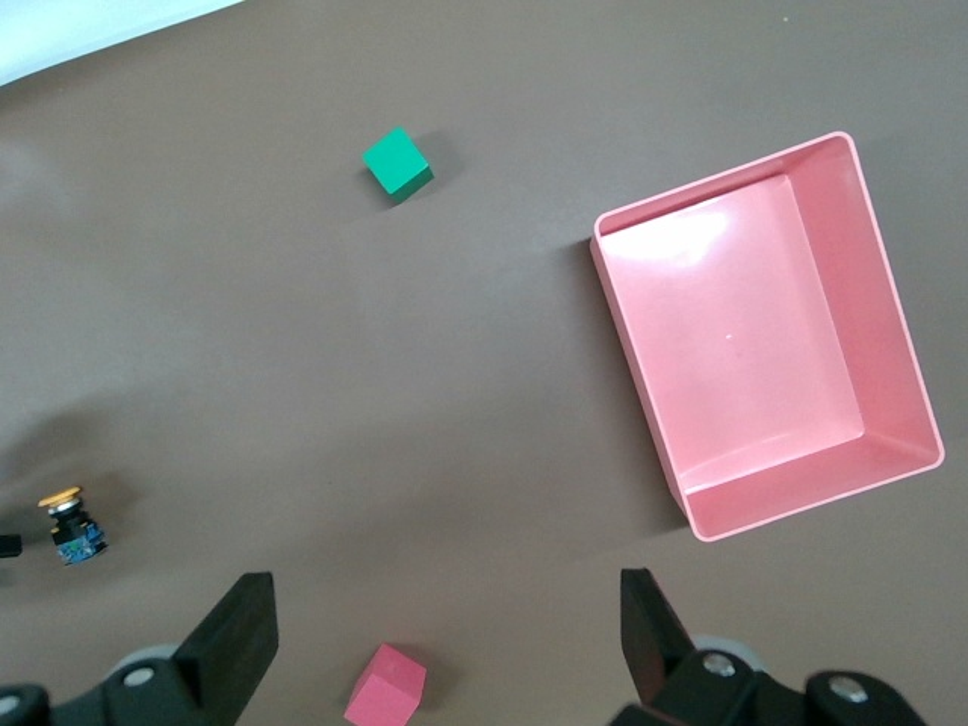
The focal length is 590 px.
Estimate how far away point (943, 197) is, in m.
0.608
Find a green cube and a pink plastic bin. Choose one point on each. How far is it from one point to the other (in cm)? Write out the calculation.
Green cube: at (395, 159), depth ≈ 56.9 cm
Pink plastic bin: at (747, 280), depth ≈ 62.2 cm
Gap in the image plane ≈ 38.4 cm
Depth gap = 62.2 - 56.9 = 5.3 cm
Distance = sqrt(gap in the image plane^2 + depth gap^2) = sqrt(38.4^2 + 5.3^2) = 38.8 cm
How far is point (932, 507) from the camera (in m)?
0.637
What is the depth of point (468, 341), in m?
0.635
